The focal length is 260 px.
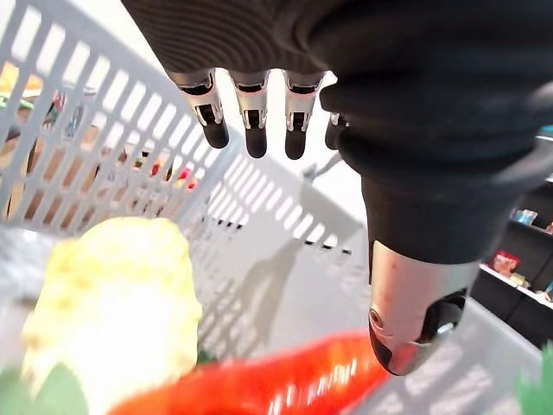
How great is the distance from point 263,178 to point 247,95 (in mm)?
139

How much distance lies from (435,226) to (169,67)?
10.1cm

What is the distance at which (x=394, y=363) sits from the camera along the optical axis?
0.100 m

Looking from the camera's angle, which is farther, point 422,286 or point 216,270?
point 216,270

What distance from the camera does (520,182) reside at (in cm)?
6.0

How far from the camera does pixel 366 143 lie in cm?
6.6

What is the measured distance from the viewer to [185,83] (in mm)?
107

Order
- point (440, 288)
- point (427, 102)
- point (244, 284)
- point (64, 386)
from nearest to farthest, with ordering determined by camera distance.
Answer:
point (427, 102), point (440, 288), point (64, 386), point (244, 284)

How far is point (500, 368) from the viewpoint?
0.476 feet

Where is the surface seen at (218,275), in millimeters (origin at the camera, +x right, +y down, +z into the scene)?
(-71, 66, 283)

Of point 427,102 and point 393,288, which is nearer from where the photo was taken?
point 427,102

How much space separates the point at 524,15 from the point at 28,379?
0.631ft

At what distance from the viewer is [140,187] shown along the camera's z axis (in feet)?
0.976

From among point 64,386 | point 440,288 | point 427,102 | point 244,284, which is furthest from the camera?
point 244,284

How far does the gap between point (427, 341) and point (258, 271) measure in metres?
0.186

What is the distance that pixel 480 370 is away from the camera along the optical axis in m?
0.149

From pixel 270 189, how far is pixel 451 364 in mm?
206

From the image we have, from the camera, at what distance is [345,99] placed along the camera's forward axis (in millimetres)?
62

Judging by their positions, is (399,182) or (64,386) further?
(64,386)

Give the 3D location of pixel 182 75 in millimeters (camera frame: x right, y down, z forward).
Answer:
(-38, -53, 100)

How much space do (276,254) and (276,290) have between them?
0.034 meters

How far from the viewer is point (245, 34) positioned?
6.8 cm

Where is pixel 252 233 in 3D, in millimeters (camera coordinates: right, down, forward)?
(-33, 20, 278)
